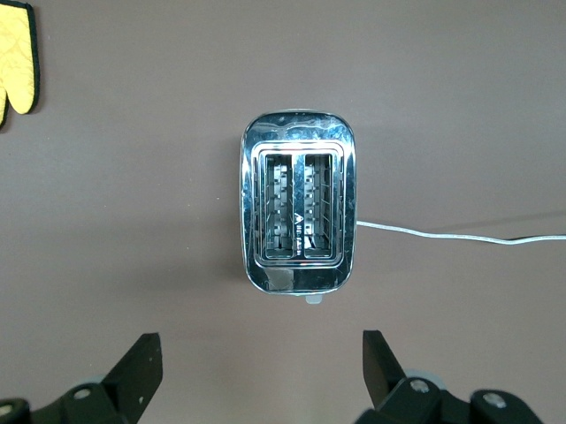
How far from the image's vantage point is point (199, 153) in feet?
2.032

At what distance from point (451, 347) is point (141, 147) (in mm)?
705

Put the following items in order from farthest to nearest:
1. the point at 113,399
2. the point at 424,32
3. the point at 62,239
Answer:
the point at 62,239 > the point at 424,32 > the point at 113,399

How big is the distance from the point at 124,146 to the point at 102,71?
0.133m

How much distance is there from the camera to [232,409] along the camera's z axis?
68.6 centimetres

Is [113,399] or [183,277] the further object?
[183,277]

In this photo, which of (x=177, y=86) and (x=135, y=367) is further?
(x=177, y=86)

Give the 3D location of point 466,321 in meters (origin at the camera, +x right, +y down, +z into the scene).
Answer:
(0.355, 0.213, 0.666)

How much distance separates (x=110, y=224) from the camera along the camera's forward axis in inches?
24.94

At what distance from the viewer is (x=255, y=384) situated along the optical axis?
2.228ft

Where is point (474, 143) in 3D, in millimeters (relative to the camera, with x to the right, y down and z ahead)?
(346, -128, 621)

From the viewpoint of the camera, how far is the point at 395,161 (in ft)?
2.048

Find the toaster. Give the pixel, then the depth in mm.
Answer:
[298,215], 460 mm

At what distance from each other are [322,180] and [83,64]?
1.546 feet

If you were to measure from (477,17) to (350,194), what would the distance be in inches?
16.81

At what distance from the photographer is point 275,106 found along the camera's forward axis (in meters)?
0.610

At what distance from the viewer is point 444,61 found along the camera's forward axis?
0.602 m

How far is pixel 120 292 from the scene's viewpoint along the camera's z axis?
651 mm
